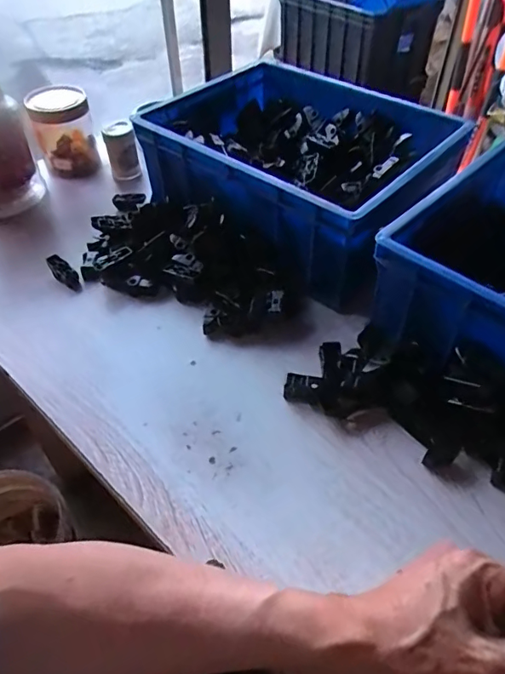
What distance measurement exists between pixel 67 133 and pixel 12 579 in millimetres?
635

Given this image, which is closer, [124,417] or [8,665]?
[8,665]

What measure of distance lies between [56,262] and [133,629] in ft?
1.409

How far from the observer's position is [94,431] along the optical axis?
17.68 inches

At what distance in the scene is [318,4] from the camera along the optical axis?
6.871 ft

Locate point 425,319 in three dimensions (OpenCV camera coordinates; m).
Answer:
(0.156, -0.016, 0.444)

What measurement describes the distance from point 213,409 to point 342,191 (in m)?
0.312

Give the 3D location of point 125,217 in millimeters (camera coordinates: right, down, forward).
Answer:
(-169, -159, 650)

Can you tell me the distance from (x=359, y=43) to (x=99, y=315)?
2.041 meters

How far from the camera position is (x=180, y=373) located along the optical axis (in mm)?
502

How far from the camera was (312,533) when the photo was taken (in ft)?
1.301

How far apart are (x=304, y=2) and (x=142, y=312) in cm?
212.1

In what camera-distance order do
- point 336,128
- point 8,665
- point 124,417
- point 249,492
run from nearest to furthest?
point 8,665 < point 249,492 < point 124,417 < point 336,128

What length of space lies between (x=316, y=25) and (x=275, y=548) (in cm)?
234.6

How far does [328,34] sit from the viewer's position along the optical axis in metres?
2.135

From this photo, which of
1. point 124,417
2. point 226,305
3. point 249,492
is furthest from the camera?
point 226,305

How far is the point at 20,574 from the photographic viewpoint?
0.293 metres

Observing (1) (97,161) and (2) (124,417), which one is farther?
(1) (97,161)

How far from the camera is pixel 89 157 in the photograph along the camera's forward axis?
2.482 ft

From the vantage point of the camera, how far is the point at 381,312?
0.484 meters

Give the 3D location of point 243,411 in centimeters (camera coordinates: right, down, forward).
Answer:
(-0.8, 7.1, 47.0)

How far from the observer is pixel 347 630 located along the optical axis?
0.290 metres

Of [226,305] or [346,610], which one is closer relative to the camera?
[346,610]
